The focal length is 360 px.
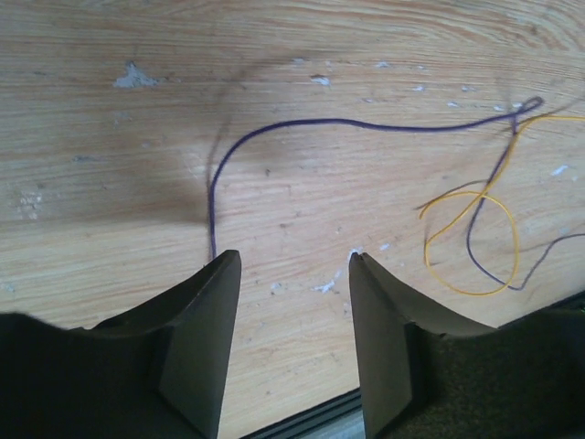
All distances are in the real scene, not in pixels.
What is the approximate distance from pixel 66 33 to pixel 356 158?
12.1cm

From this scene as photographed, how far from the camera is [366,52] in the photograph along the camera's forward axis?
0.139m

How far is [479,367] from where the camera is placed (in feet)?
0.156

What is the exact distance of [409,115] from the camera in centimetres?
17.0

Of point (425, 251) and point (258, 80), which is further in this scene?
point (425, 251)

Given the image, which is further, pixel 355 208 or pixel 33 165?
pixel 355 208

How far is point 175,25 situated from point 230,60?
0.80 inches

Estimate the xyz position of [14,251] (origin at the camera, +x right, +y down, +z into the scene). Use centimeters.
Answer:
(-10.0, 1.1, 12.7)

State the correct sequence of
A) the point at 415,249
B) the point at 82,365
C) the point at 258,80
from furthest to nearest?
the point at 415,249, the point at 258,80, the point at 82,365

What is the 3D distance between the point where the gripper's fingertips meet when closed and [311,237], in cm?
4.7

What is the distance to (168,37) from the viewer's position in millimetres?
108

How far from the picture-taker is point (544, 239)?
13.47 inches

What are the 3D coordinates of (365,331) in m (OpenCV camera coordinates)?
(0.022, 0.034, 0.111)

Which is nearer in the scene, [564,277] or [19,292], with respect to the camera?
[19,292]

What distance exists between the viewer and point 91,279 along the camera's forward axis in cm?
14.9

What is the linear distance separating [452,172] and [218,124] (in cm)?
14.7

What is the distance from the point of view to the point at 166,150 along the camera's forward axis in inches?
5.08

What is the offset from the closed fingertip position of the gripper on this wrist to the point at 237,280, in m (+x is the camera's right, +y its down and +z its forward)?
(-0.016, 0.005, -0.010)

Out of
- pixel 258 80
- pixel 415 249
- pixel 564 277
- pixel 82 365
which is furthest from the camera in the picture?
pixel 564 277

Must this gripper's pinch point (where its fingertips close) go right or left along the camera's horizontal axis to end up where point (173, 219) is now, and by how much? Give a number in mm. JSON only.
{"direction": "left", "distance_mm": 43}

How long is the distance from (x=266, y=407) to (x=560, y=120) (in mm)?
306

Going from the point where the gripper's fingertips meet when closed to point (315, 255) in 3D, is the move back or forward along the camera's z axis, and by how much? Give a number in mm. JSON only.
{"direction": "forward", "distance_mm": 55}

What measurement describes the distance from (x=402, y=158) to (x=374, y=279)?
98mm

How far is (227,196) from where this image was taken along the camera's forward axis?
152mm

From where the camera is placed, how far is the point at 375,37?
13.7 centimetres

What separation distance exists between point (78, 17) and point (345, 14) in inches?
3.35

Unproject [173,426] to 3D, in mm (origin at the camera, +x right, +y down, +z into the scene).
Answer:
(-26, 45, 77)
